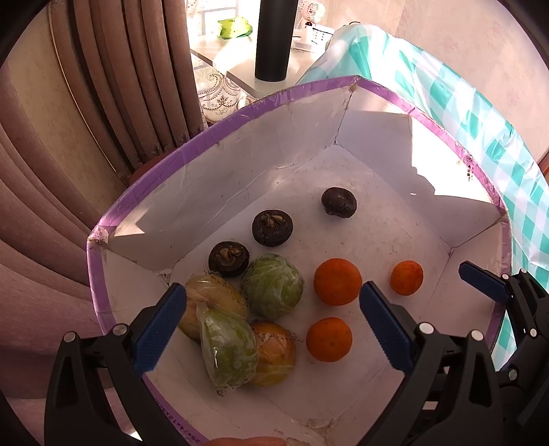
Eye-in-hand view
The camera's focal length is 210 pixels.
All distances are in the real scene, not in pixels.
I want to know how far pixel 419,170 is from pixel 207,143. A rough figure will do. About 253 mm.
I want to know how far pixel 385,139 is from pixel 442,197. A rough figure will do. About 110 mm.
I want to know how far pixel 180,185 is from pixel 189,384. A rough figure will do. About 146 mm.
